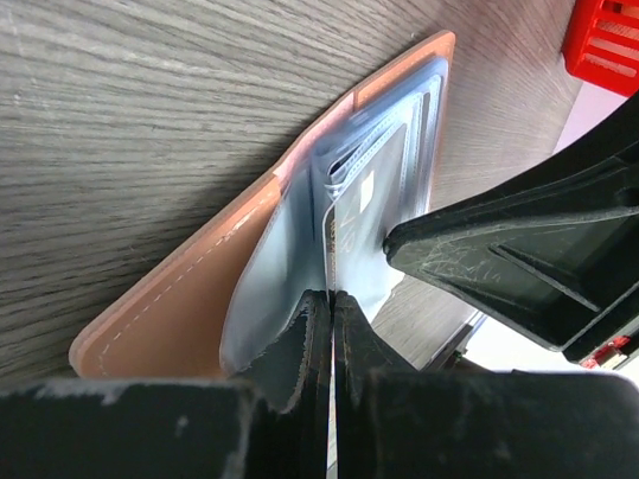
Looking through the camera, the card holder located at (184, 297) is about 4.2 in away.
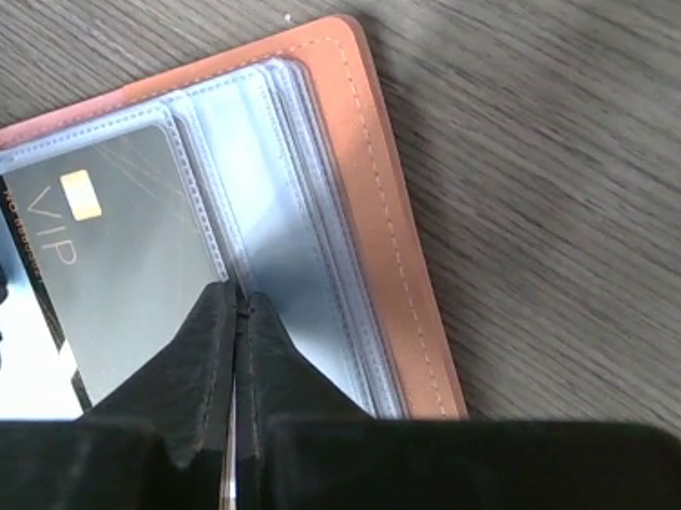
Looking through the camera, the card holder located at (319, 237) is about 5.4 in away.
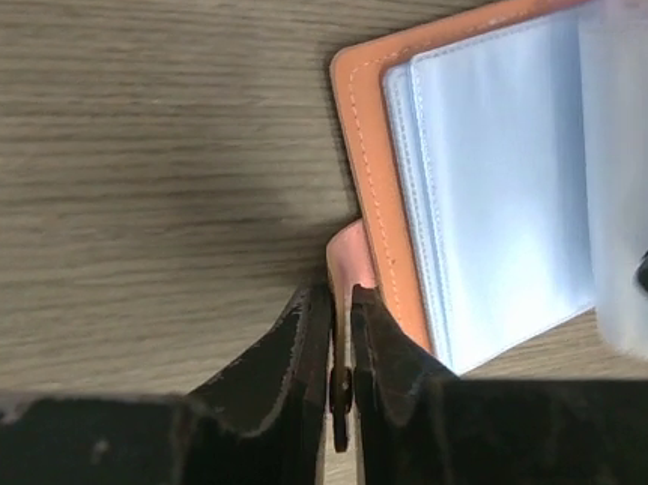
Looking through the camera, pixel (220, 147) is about 5.2 in away.
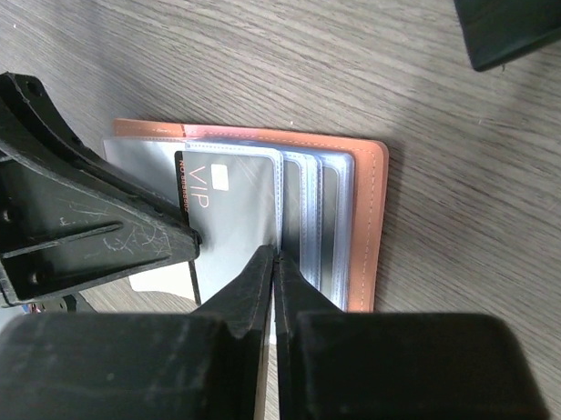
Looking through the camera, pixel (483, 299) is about 4.8 in away.
